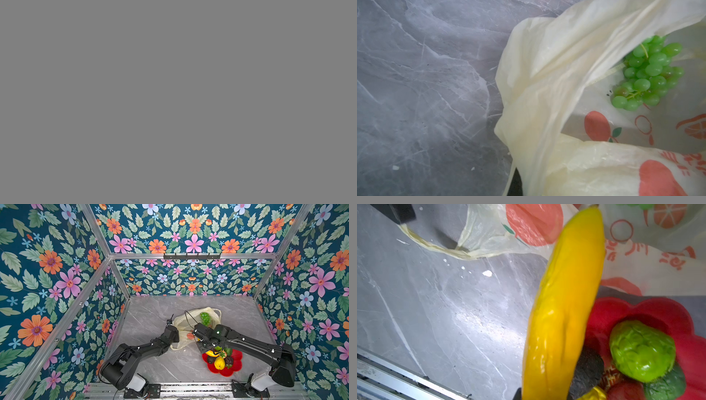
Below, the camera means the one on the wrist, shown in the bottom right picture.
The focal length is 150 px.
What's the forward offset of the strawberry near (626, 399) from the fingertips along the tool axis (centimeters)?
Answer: 4.5 cm.
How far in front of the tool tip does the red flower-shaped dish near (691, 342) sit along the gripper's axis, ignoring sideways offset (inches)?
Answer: 3.6 in.
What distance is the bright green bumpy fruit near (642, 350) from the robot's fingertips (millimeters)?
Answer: 137 mm.
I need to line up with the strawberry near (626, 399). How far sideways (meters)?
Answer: Right: 0.098 m.
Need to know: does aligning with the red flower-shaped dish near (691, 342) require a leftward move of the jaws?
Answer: No.
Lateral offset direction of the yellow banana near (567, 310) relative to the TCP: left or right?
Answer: Right.
